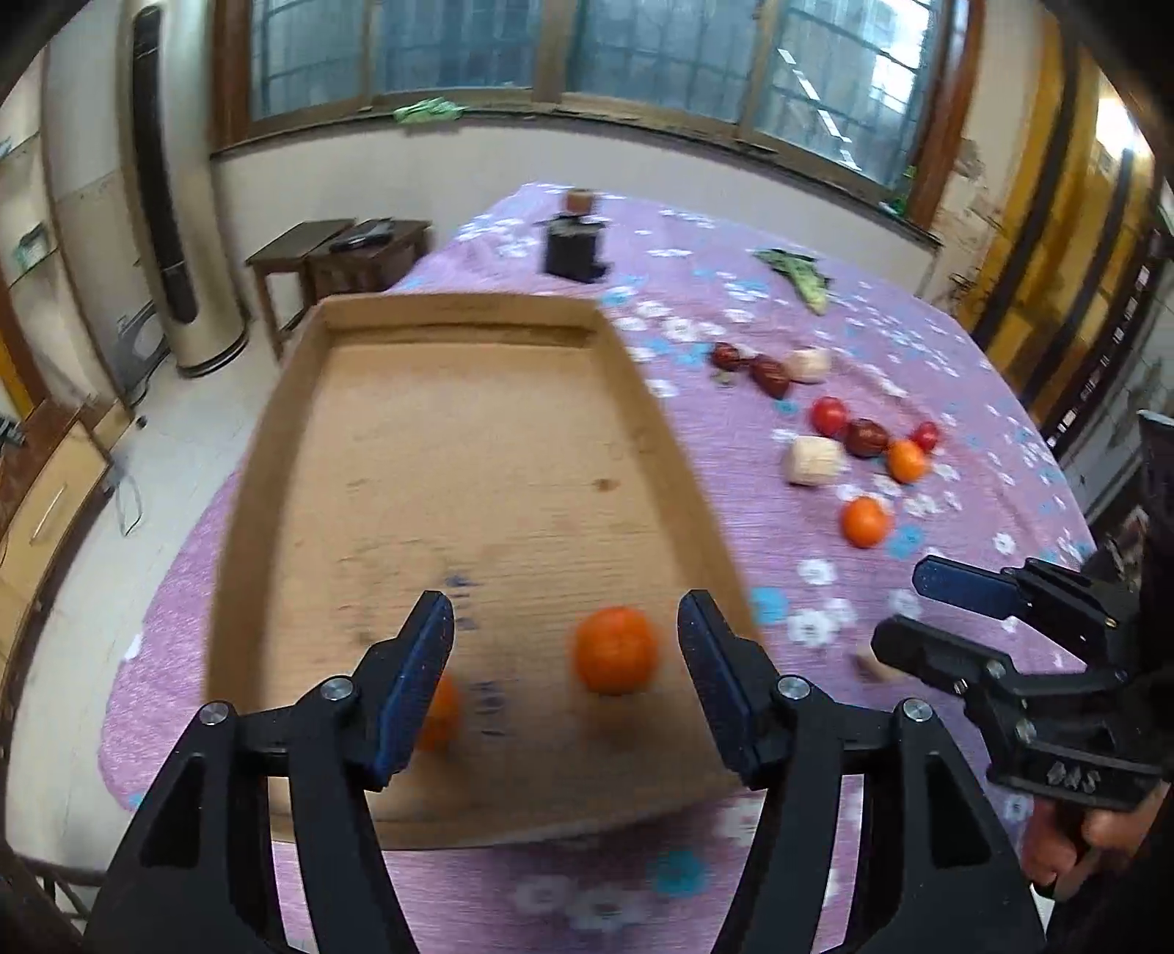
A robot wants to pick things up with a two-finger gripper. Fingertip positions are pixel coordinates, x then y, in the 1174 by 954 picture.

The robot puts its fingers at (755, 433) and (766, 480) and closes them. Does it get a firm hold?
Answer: No

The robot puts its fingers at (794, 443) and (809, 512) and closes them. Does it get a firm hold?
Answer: Yes

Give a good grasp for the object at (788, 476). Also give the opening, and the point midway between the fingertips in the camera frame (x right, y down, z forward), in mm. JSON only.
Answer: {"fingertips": [[781, 448], [803, 501]], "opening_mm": 45, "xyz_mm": [144, -5, 262]}

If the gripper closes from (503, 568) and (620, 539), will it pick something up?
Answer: No

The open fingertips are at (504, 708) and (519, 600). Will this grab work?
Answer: No

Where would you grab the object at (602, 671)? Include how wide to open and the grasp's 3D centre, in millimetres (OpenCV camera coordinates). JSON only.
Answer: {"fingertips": [[555, 616], [664, 699]], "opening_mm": 56, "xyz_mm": [18, 71, 171]}

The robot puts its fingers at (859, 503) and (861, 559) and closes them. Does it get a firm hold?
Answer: Yes

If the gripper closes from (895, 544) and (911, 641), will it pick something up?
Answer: No

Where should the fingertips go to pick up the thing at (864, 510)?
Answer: [[851, 488], [864, 574]]

